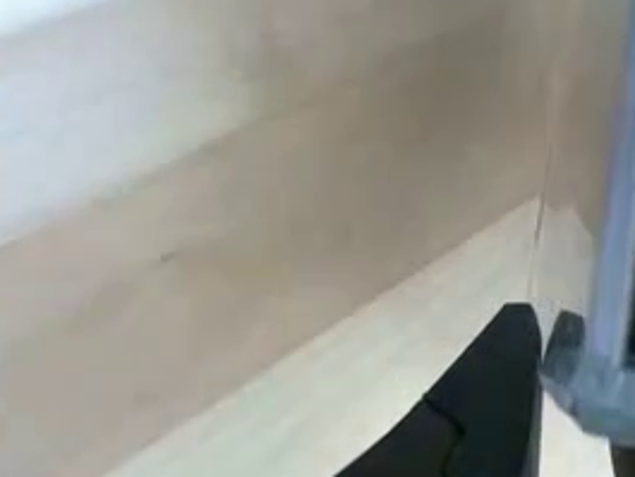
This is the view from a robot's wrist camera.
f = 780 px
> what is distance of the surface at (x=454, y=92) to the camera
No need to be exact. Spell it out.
nineteen centimetres
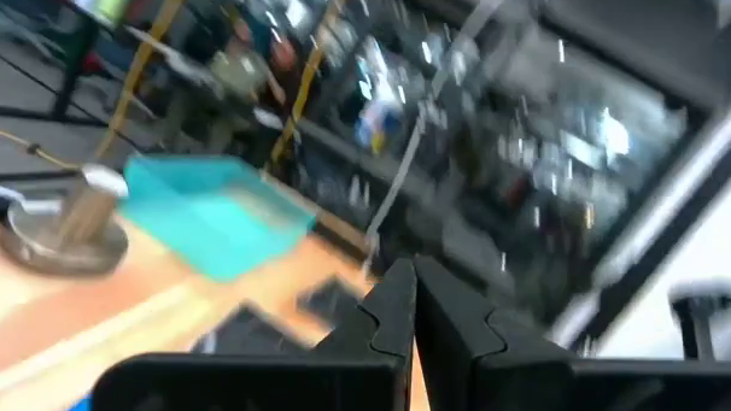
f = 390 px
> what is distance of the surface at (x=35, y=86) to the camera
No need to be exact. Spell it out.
two hundred seventy-eight centimetres
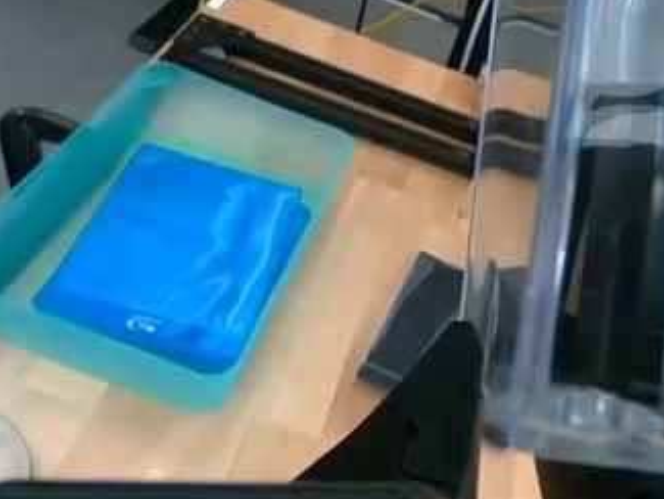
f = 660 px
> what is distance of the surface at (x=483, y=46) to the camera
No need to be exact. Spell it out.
eighty-six centimetres
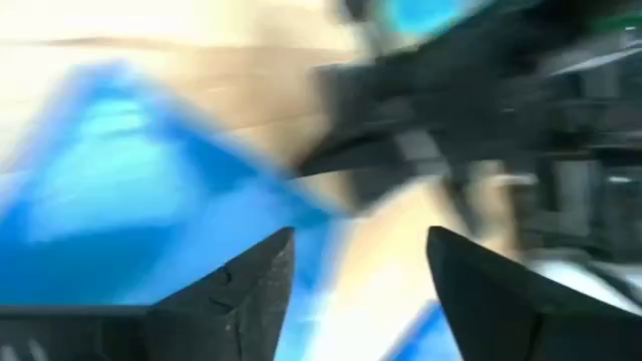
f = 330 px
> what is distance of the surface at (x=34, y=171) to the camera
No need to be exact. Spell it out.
thirteen centimetres
